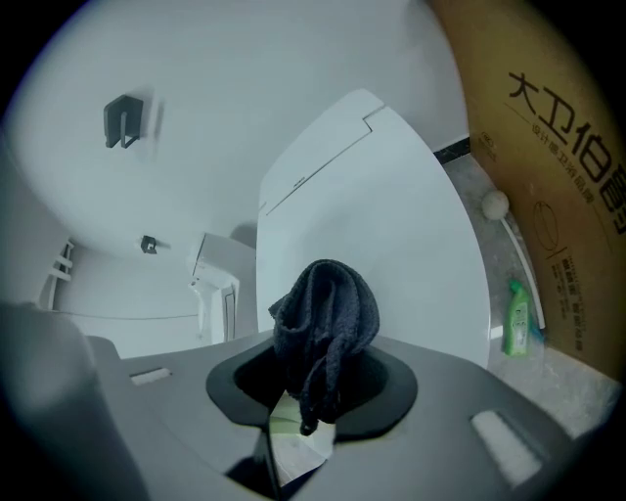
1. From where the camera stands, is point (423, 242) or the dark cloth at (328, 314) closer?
dark cloth at (328, 314)
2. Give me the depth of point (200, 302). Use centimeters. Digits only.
139.7
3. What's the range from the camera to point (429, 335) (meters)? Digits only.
0.100
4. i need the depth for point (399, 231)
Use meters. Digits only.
0.140
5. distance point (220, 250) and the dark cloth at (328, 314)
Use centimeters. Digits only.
79.2
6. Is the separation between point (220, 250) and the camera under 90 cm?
Yep
